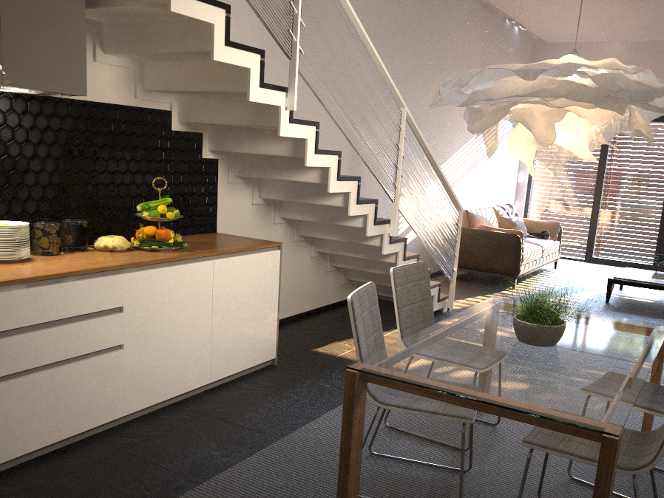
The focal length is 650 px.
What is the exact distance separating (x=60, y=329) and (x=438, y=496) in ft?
6.35

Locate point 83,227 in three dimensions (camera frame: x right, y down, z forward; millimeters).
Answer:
(-1370, -118, 3662)

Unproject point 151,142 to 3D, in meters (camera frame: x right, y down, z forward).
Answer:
(-1.14, -0.67, 4.23)

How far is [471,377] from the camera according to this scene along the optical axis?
246 centimetres

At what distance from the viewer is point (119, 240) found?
3732 millimetres

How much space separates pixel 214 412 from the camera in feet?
12.3

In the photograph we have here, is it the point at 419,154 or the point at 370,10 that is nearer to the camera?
the point at 419,154

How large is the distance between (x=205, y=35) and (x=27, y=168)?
1173 mm

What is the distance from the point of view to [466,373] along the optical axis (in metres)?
2.51

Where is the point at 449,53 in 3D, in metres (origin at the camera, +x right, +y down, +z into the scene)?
(1.42, -2.35, 8.06)

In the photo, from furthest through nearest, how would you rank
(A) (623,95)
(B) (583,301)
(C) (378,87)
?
(B) (583,301) → (C) (378,87) → (A) (623,95)

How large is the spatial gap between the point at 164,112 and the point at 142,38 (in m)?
0.68

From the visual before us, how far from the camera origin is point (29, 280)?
2937 millimetres

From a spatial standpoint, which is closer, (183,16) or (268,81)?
(183,16)

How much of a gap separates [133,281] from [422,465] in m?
1.77

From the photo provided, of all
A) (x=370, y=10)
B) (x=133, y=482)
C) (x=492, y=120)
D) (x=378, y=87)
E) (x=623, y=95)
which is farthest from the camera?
(x=370, y=10)

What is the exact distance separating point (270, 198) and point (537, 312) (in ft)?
8.79

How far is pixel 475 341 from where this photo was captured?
296 cm

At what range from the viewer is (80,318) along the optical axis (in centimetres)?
322

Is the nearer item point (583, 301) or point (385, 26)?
point (385, 26)

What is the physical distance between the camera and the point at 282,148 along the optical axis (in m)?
4.33

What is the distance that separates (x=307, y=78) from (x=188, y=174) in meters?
1.13

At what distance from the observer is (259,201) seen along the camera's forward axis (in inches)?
206
